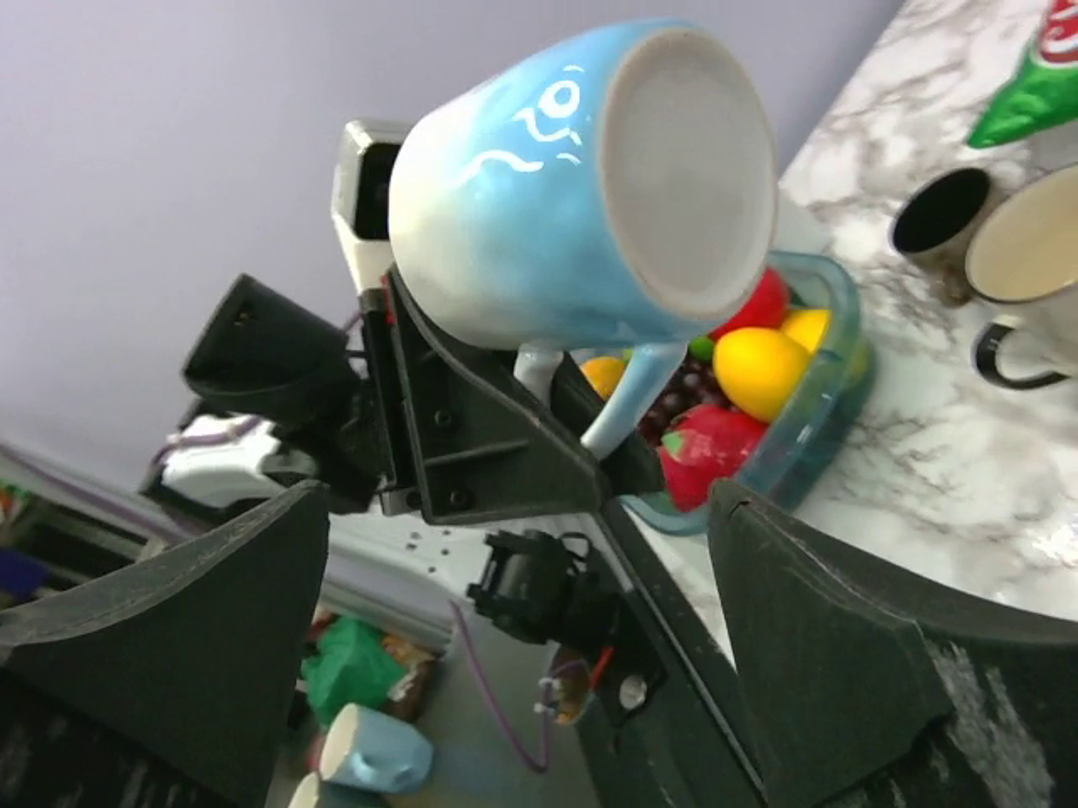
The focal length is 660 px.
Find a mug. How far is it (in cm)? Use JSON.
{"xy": [529, 265], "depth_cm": 15.8}
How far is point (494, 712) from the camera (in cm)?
71.6
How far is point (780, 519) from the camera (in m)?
0.112
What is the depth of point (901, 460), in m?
0.459
